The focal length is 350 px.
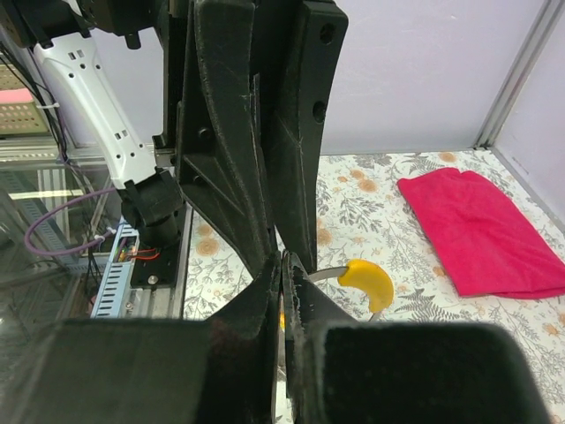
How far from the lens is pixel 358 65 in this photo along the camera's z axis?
730 millimetres

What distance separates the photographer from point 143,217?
49.7 centimetres

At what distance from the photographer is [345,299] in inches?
21.29

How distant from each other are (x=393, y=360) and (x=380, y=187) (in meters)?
0.726

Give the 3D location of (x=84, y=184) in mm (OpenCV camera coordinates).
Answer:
(-434, -69, 740)

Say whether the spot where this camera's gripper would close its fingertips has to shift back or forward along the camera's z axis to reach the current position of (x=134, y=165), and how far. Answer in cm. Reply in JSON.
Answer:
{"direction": "forward", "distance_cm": 32.7}

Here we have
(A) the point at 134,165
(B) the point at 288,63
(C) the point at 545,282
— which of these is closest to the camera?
(B) the point at 288,63

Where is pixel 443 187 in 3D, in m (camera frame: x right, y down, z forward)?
(0.315, -0.056, 0.686)

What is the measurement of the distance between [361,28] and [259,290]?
0.715m

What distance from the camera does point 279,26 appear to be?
0.141 meters

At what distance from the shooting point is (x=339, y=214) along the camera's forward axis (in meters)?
0.670

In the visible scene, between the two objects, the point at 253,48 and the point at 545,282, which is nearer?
the point at 253,48

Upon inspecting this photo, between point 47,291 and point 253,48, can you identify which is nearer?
point 253,48

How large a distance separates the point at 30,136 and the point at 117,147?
21.16 inches

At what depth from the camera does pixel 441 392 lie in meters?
0.030

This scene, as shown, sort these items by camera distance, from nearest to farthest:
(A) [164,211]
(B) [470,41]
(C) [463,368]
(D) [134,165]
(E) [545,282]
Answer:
(C) [463,368], (D) [134,165], (A) [164,211], (E) [545,282], (B) [470,41]

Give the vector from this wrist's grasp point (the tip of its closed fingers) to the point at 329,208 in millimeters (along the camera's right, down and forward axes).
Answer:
(87, -34, 532)

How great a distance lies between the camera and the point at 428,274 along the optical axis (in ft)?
1.899

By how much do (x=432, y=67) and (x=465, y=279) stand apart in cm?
47.0

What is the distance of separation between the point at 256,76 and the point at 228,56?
0.059ft

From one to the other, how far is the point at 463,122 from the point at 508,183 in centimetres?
19.8

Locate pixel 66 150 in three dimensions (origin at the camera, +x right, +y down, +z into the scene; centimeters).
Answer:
(-49.2, -14.7, 76.8)

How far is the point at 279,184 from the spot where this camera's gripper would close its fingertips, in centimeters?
3.8

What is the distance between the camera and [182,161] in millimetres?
175

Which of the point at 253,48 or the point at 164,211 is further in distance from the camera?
the point at 164,211

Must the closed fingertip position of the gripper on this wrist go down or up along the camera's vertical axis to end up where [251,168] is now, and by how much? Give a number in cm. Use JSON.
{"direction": "up", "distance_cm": 3.9}

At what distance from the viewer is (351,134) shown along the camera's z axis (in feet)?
2.800
